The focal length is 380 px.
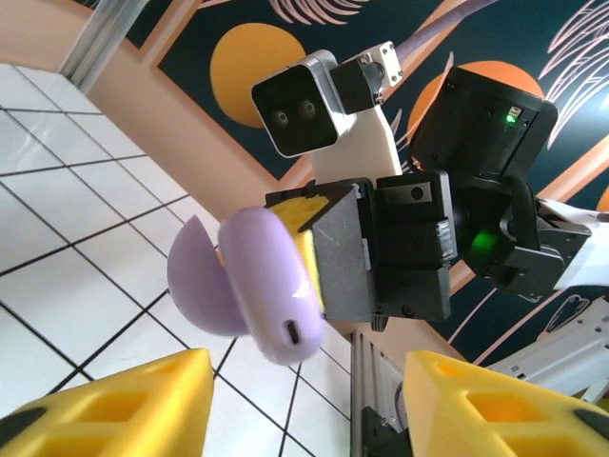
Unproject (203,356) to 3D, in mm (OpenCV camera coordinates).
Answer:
(-24, 30, 90)

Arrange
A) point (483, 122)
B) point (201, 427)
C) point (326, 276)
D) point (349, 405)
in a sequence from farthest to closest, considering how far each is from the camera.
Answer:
point (349, 405)
point (483, 122)
point (326, 276)
point (201, 427)

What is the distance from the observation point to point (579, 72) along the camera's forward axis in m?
0.602

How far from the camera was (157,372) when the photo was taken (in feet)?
0.256

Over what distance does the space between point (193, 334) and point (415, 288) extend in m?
0.313

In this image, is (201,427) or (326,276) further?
(326,276)

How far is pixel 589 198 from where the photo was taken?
2.130 feet

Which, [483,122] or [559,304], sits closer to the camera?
[483,122]

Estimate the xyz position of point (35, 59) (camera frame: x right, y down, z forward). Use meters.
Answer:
(-0.435, -0.279, 0.607)

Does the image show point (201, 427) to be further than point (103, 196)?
No

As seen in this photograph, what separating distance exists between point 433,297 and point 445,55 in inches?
23.11

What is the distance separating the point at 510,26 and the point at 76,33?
0.726m

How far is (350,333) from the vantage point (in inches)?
30.25

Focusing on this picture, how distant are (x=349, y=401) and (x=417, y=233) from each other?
45.4 cm

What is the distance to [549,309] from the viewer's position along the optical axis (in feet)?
2.302

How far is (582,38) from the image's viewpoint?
590 millimetres

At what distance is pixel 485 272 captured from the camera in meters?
0.251

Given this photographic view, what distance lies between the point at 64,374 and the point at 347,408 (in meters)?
0.377

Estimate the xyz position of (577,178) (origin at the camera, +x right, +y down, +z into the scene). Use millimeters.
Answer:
(474, -90, 644)

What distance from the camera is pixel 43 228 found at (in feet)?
1.215

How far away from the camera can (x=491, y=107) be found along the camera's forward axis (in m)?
0.206

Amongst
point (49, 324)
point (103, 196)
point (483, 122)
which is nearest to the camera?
point (483, 122)

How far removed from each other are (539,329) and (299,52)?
2.227 feet
